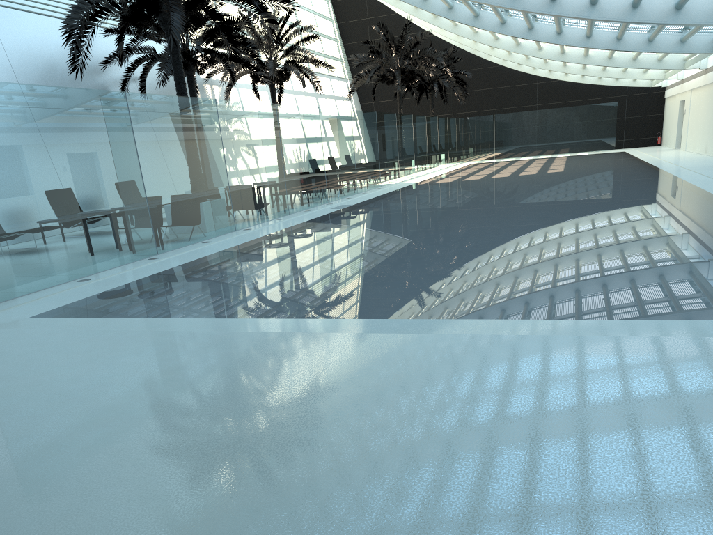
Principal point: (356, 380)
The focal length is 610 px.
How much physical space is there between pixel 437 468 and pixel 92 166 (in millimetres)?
8568

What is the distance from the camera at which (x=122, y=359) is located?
506 cm

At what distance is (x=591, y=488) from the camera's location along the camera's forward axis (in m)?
2.64

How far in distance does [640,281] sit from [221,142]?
947 centimetres

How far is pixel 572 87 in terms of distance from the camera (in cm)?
3688

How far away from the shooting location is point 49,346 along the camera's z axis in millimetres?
5635

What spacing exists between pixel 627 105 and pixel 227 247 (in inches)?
1347

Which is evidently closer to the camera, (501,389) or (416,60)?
(501,389)

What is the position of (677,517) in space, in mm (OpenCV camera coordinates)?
(1269, 540, 2398)

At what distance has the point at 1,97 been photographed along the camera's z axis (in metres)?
7.76

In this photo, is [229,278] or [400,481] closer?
[400,481]

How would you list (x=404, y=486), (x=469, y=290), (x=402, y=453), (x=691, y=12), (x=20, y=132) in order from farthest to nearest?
1. (x=691, y=12)
2. (x=20, y=132)
3. (x=469, y=290)
4. (x=402, y=453)
5. (x=404, y=486)

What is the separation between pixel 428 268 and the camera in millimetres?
7750

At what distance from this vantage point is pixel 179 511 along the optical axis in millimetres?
2758

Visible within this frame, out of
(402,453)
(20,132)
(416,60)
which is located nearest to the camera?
(402,453)

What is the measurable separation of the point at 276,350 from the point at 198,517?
238 centimetres

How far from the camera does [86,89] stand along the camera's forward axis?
910 centimetres

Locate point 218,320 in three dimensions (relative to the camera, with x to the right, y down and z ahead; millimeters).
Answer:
(-1398, -604, 6142)

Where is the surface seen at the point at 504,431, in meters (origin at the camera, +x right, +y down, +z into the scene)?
(0.78, 0.27, 3.22)

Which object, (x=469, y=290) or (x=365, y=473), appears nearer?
(x=365, y=473)

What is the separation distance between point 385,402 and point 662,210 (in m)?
9.49

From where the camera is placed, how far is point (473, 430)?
3265 mm

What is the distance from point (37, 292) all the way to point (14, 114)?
2.30 metres
